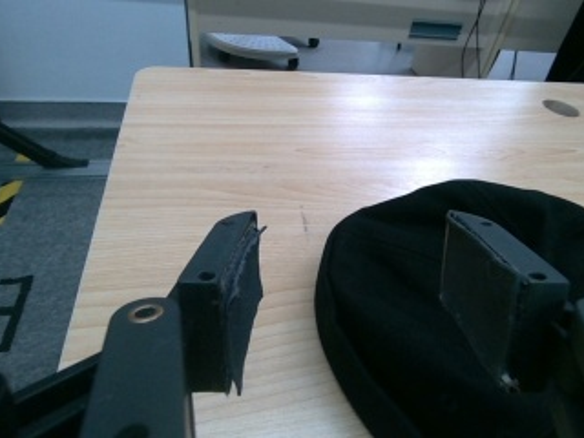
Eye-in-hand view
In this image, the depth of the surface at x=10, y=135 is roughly 116cm.
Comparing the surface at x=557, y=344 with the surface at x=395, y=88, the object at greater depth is the surface at x=395, y=88.
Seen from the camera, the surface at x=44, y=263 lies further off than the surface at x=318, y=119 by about 56cm.
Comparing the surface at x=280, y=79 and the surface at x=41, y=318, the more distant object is the surface at x=41, y=318.
